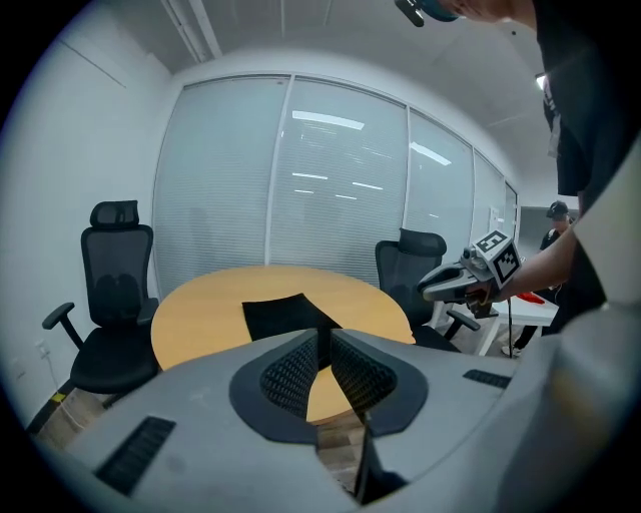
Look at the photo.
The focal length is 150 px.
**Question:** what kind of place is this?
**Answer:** It's an office or meeting room with a round wooden table and frosted glass panels.

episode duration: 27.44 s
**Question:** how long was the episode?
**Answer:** 27.44 s

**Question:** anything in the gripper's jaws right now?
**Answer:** No, looks empty

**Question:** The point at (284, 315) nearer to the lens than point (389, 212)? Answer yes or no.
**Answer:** Yes.

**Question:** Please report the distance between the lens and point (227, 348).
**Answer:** 28.6 centimetres.

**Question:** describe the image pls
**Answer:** A wide-angle view of an office room with a round wooden table, black mesh chairs, a glass partition, and a person on the right holding a device with black-and-white markers, with another person in the background.

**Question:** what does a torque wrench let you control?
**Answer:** How tightly a fastener is turned

